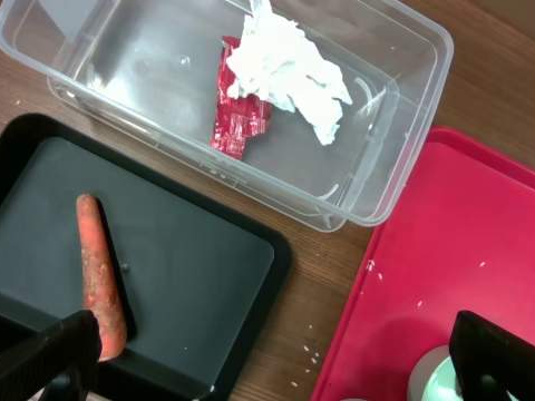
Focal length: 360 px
Input: Which way, right or left in the image, would the red snack wrapper be shoved if the carrot were pushed straight into it?
A: right
B: left
Output: A
Input: With sorted(objs, key=lambda o: -o.x), would the carrot appear before or after a detection at the image's centre column?
A: after
B: before
Output: A
Input: When a scanner sweeps this picture from top to bottom, does it reach the carrot later than the red snack wrapper?
A: no
B: yes
Output: B
